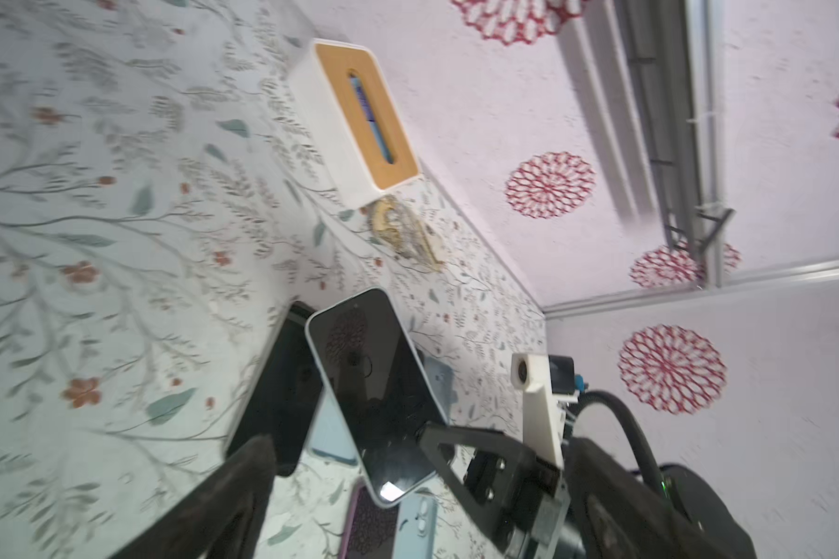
The forward offset of the phone at 388,367 from the gripper's fingertips along the gripper's axis is one hundred fifty-two millimetres.
The distance separating the floral-print table cover at 174,219 from the fingertips is two hundred seventy-nine millimetres.
With respect to the gripper tips, the lateral displacement of the phone at 388,367 is thirty-two millimetres to the left.
